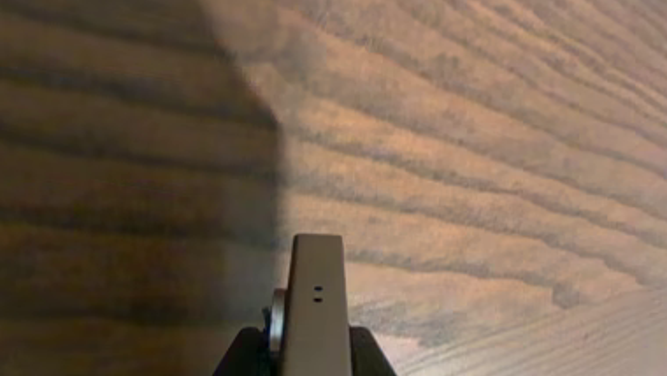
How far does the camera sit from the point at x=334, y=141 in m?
The point at x=334, y=141 lies at roughly 0.121 m from the camera.
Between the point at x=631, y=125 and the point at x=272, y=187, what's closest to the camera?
Between the point at x=631, y=125 and the point at x=272, y=187, the one closer to the camera is the point at x=272, y=187.
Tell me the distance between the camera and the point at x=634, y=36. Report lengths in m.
The point at x=634, y=36 appears at a camera distance of 0.213 m.
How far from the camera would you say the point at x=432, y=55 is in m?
Relative to the camera, the point at x=432, y=55 sits at a depth of 0.136 m.
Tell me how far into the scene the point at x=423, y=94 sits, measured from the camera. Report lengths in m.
From the lens, the point at x=423, y=94 is about 0.138 m away.
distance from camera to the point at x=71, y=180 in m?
The point at x=71, y=180 sits 0.084 m from the camera.
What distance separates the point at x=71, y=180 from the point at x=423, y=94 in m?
The distance from the point at x=71, y=180 to the point at x=423, y=94 is 0.084 m.
